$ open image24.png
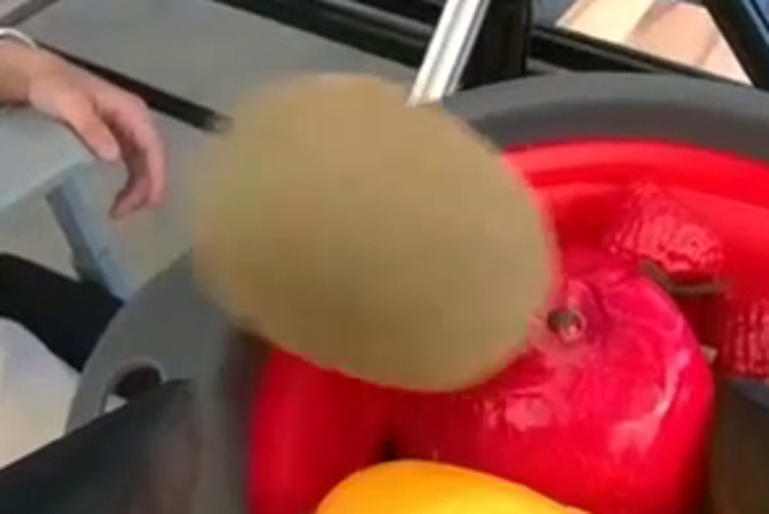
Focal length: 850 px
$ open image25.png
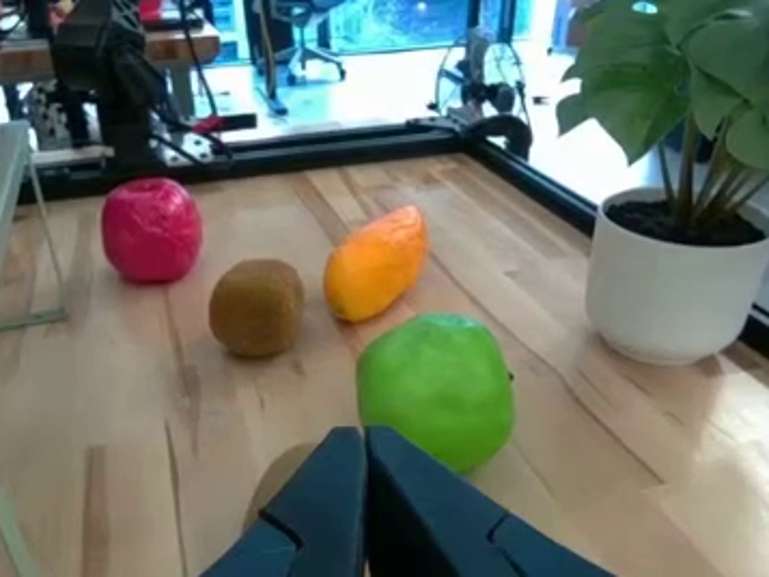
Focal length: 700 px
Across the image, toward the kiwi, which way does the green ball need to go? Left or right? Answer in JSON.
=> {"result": "left"}
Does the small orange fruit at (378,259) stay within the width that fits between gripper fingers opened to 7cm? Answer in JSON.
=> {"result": true}
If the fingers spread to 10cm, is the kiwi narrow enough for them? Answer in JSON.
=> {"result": true}
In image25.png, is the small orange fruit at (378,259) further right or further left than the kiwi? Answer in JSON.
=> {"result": "right"}
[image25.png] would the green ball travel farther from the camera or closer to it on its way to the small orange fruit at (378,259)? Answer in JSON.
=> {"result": "farther"}
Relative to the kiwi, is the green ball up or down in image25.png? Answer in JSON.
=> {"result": "down"}
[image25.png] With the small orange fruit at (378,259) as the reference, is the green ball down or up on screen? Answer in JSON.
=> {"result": "down"}
